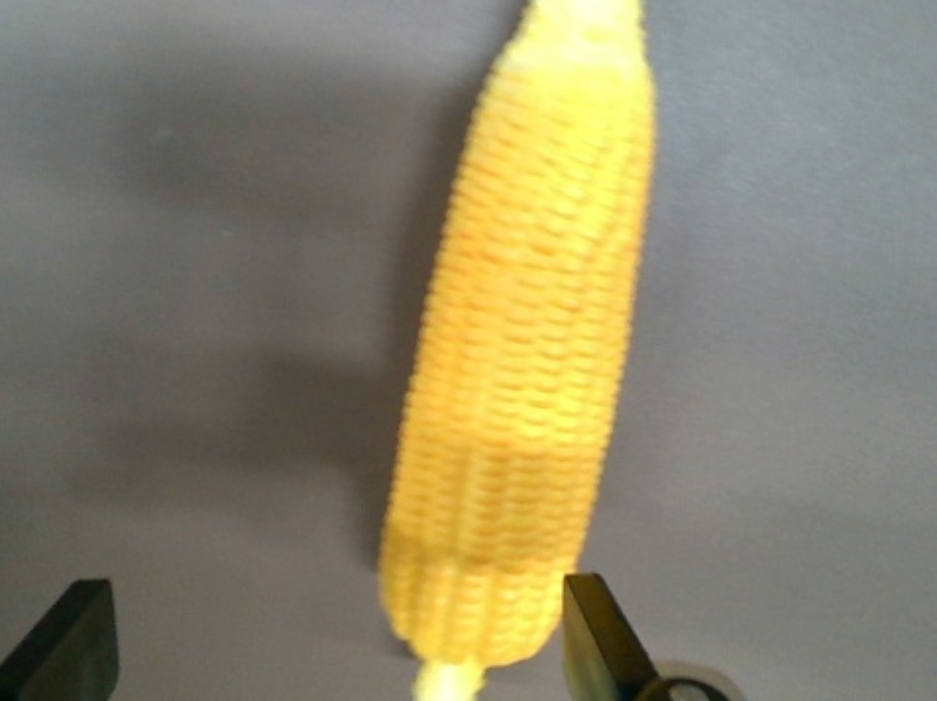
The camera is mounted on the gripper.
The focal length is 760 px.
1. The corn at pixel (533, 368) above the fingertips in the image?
Yes
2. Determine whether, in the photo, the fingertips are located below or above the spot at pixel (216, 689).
Above
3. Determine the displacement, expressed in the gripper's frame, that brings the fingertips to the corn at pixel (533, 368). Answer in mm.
Right 42 millimetres, up 46 millimetres, forward 8 millimetres
